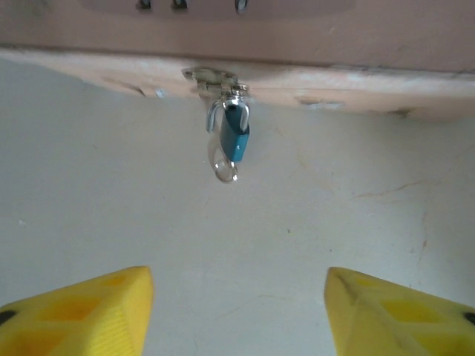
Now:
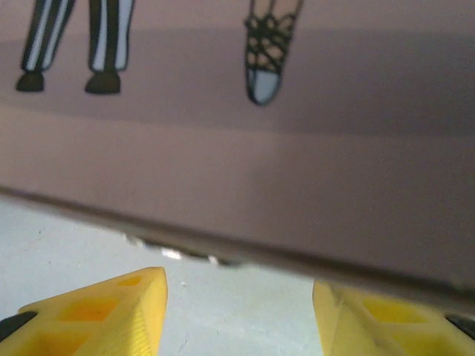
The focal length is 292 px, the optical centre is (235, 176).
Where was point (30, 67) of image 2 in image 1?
out of view
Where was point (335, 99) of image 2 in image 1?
out of view
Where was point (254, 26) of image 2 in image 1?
out of view
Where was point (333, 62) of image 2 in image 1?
out of view
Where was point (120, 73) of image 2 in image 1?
out of view
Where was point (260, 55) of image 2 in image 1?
out of view
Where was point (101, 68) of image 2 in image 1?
out of view
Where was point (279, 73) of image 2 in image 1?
out of view
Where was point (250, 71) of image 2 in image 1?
out of view
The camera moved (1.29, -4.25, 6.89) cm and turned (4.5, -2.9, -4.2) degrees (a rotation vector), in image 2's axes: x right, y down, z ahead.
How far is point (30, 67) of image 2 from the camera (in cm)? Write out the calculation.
Match in image 1: out of view, so can't triangulate
Depth ~ 4.6 cm
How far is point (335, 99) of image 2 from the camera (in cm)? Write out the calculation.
Match in image 1: out of view, so can't triangulate
Depth ~ 3.0 cm
